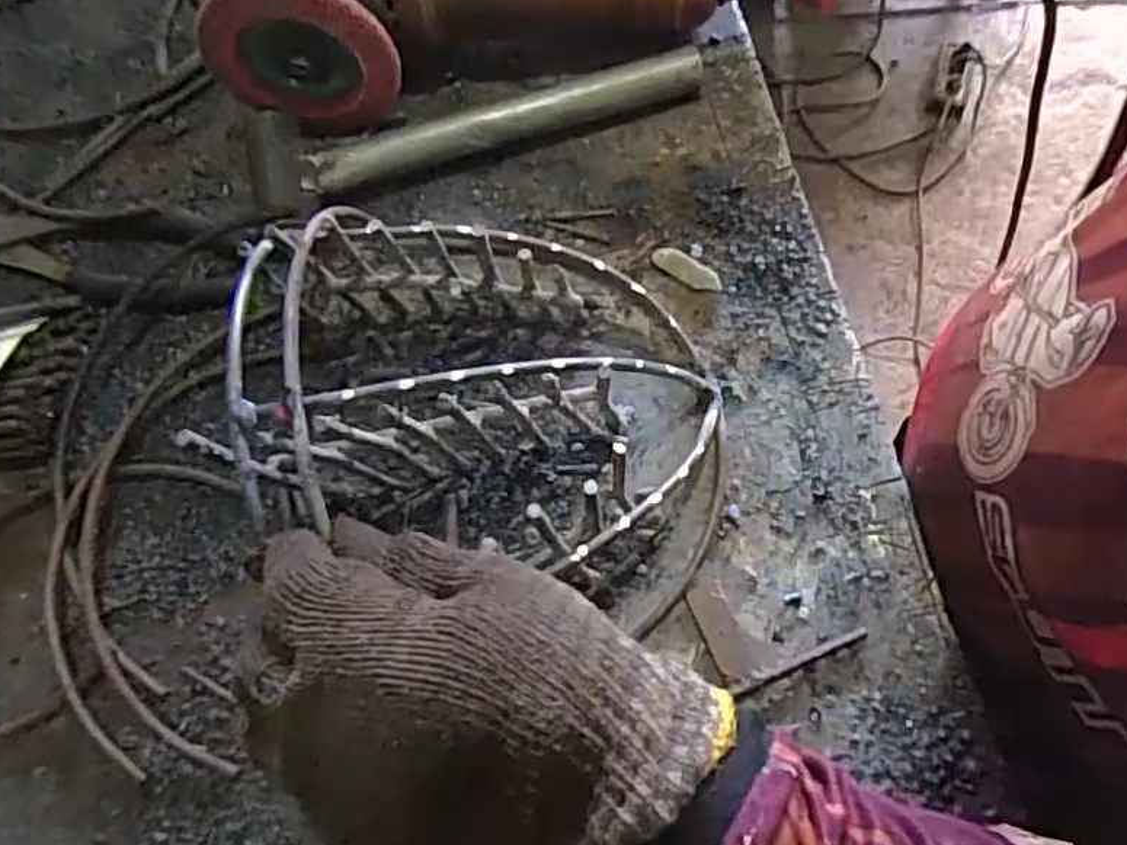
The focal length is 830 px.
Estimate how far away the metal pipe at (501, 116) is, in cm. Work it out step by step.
Edge pixels: (301, 183), (703, 70)
Real span ≈ 22.5 cm
Apparent span = sqrt((703 - 301)^2 + (183 - 70)^2) = 418 px
Depth = focal length * real span / apparent span = 830 * 22.5 / 418 = 44.7 cm
